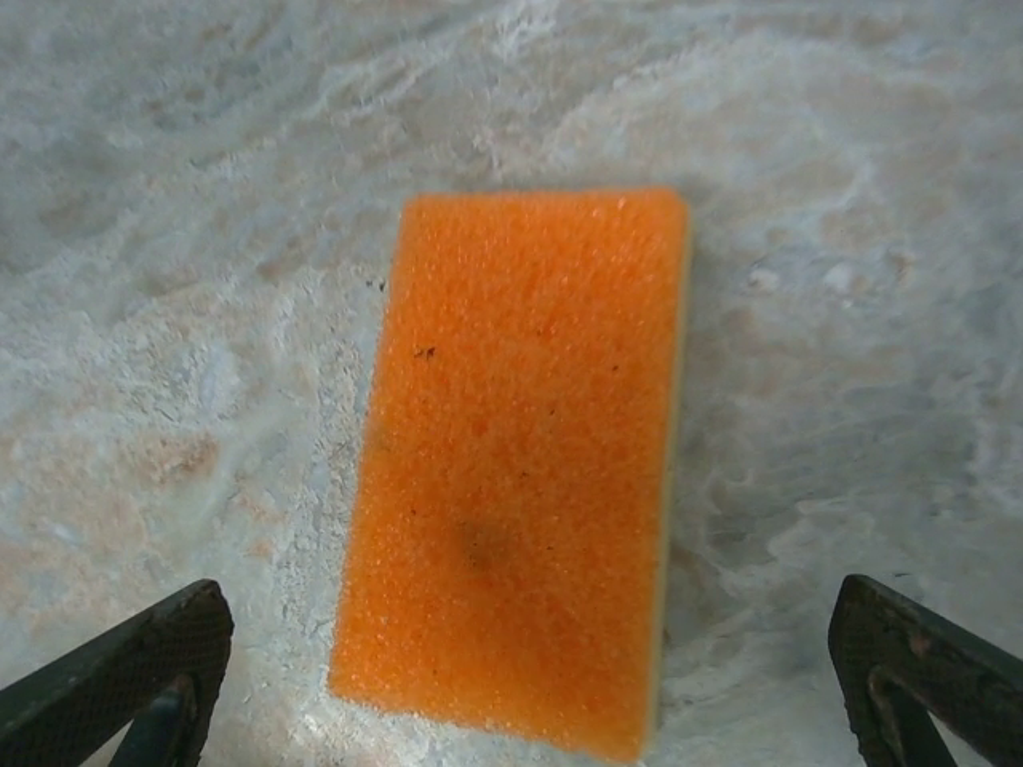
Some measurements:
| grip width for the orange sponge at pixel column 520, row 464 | 7 cm |
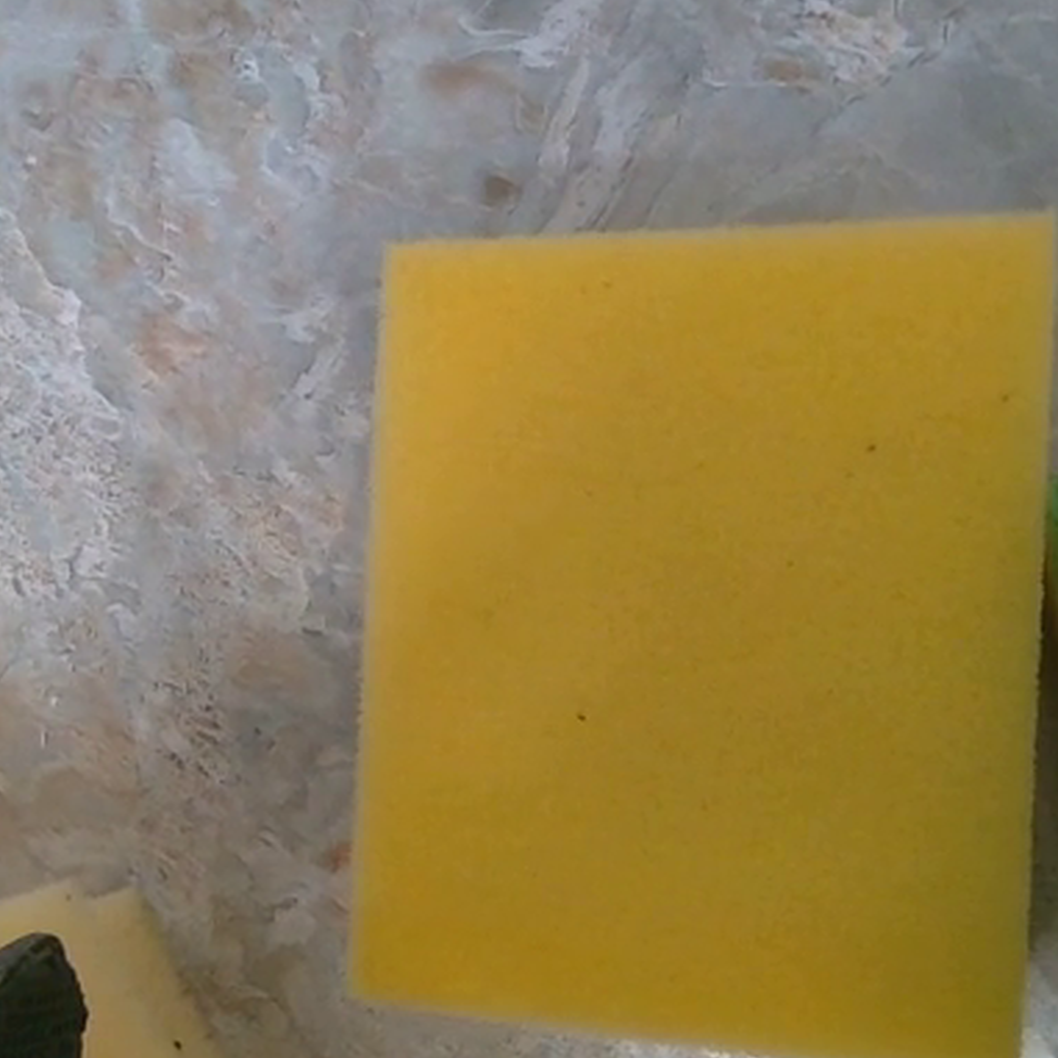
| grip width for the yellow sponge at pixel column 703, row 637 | 7 cm |
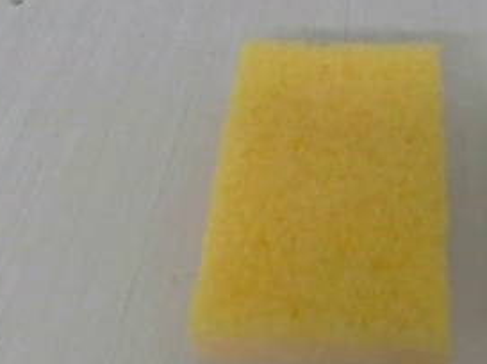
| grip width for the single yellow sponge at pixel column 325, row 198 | 7 cm |
